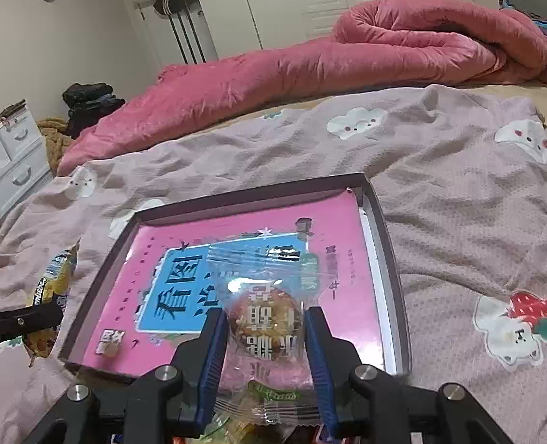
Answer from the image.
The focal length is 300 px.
Q1. How long would a straight line from the yellow bar at <52, 283> to the rolled pink duvet at <319, 60> be?
A1. Approx. 0.700 m

Q2. What's the camera's distance to the yellow bar at <52, 283>?
A2. Approx. 0.179 m

Q3. Can you see whether the round pastry at <265, 317> or the rolled pink duvet at <319, 60> is farther from the camera?
A3. The rolled pink duvet

Q4. Measure the straight-line distance from pixel <84, 289> to the round pastry at <265, 317>.
A4. Approx. 0.331 m

